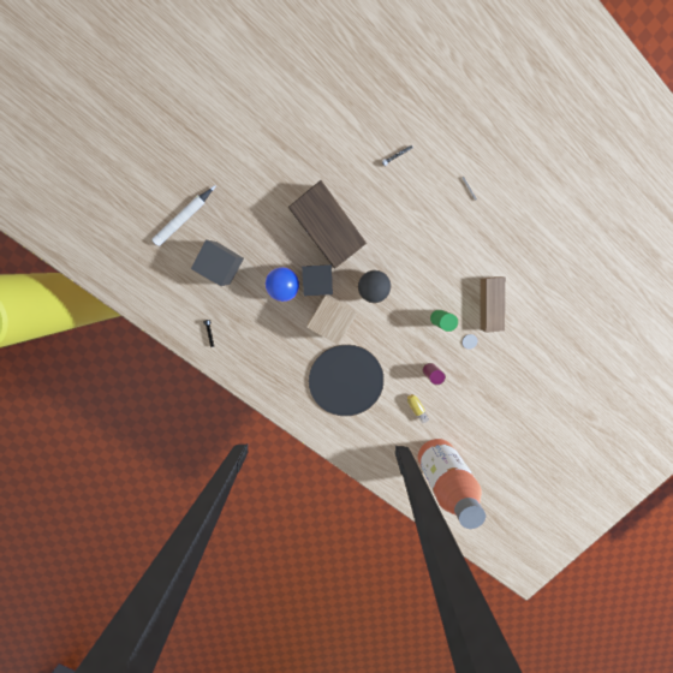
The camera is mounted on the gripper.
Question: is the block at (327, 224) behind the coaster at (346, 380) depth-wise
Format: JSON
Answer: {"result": false}

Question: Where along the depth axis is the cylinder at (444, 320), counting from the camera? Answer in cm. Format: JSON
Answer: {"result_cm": 37.7}

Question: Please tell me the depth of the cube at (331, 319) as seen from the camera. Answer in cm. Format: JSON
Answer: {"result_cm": 36.6}

